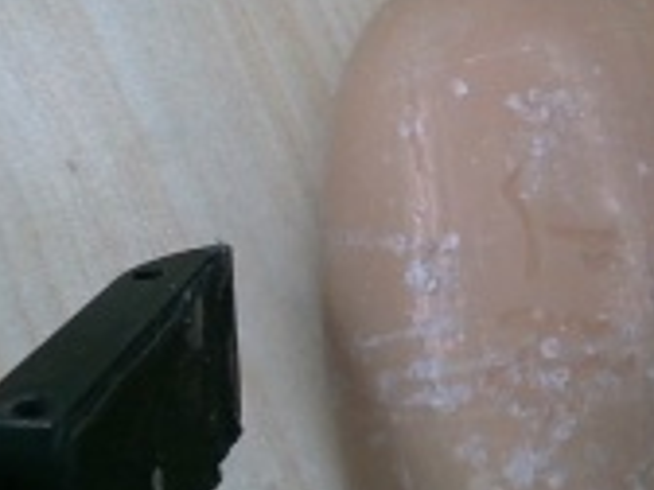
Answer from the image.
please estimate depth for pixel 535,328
9.8 centimeters
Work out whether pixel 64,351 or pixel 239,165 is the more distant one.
pixel 239,165
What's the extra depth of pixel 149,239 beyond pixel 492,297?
3.4 centimeters
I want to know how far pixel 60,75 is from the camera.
13.6 centimeters
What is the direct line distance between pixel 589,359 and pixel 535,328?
0.7 centimeters
